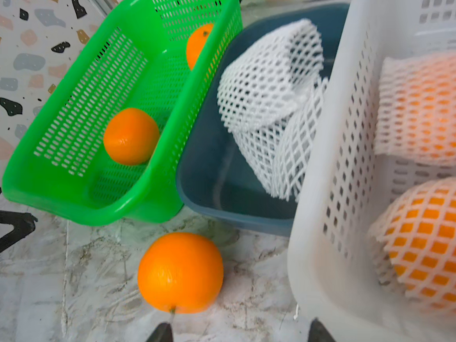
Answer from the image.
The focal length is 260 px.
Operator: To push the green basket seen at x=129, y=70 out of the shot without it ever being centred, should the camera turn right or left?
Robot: right
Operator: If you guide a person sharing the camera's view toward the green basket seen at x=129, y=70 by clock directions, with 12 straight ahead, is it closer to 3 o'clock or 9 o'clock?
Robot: 9 o'clock
